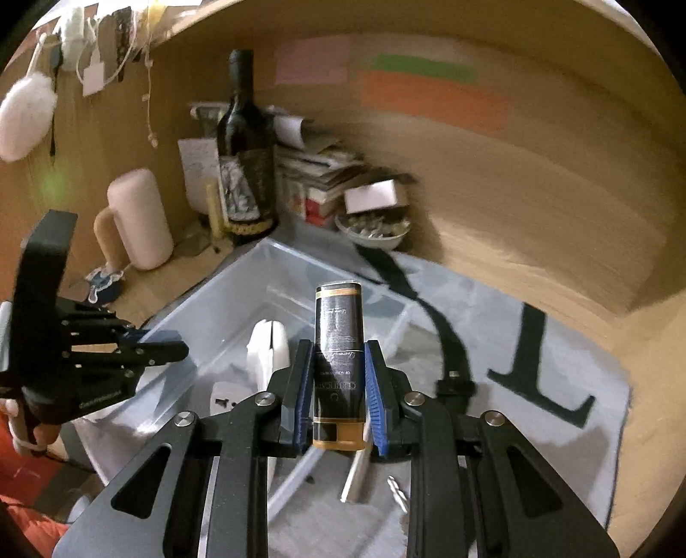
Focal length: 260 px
- How far back from the lens is the small black-and-gold cylindrical tube at column 339, row 356? Reply in plain English.
- I'd say 0.115 m.
- Tell me which of point column 322, row 302 and point column 329, row 466 is more distant from the lens. Reply in plain English.
- Point column 329, row 466, it's more distant.
- Is point column 335, row 338 more distant from the camera than 0.05 m?
- Yes.
- What's the depth of point column 300, row 125 in this frame? Reply in plain English.
- Close to 0.285 m.
- Which is the more distant of point column 377, row 211 and point column 278, row 344? Reply in plain English.
- Point column 377, row 211, I'd say.
